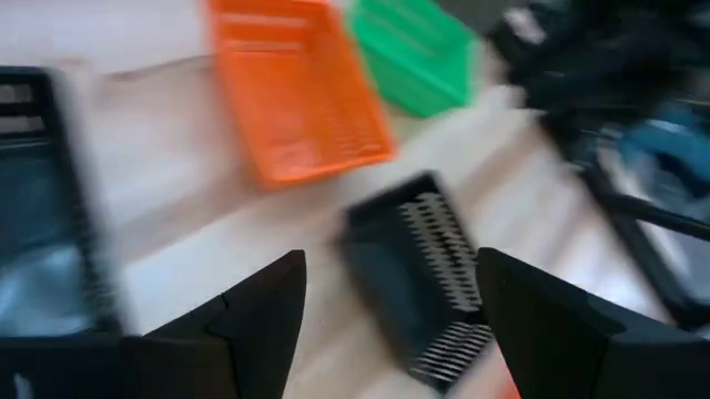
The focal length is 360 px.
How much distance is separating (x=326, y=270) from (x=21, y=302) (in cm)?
19.2

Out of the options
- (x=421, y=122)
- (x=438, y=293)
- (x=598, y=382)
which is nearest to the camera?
(x=598, y=382)

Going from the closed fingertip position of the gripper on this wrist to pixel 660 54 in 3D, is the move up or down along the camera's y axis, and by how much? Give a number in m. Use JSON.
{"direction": "up", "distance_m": 0.098}

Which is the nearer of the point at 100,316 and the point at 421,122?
the point at 100,316

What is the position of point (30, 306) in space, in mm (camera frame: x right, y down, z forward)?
(-184, 58, 200)

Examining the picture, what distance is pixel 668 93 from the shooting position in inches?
7.82

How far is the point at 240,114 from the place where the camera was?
30.8 centimetres

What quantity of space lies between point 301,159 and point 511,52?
0.468 meters

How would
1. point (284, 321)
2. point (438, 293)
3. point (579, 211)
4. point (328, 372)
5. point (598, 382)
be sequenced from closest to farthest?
point (598, 382)
point (284, 321)
point (328, 372)
point (438, 293)
point (579, 211)

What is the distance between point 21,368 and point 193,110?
0.287 meters

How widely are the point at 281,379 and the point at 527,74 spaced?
241 mm

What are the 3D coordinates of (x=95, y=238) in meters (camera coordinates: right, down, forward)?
(-0.166, 0.023, 0.225)

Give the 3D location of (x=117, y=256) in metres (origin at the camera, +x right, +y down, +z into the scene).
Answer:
(-0.155, 0.034, 0.228)

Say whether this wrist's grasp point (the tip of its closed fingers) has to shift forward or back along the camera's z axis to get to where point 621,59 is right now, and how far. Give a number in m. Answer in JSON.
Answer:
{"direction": "forward", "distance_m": 0.090}

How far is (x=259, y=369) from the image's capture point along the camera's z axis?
0.070m

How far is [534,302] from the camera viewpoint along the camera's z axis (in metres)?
0.077

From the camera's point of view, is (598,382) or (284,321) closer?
(598,382)

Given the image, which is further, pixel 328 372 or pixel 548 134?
pixel 548 134

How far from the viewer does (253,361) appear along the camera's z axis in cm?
6.7

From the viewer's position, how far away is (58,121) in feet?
0.711

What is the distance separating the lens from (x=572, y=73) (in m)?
0.214

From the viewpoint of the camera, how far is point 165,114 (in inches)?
10.85

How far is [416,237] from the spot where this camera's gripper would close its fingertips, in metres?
0.249

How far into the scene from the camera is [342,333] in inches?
11.45

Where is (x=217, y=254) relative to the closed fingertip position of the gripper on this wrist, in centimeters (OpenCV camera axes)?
(-11.2, 1.8, 15.1)

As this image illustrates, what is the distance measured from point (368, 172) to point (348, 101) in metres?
0.073

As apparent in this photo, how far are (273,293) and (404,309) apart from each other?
271 millimetres
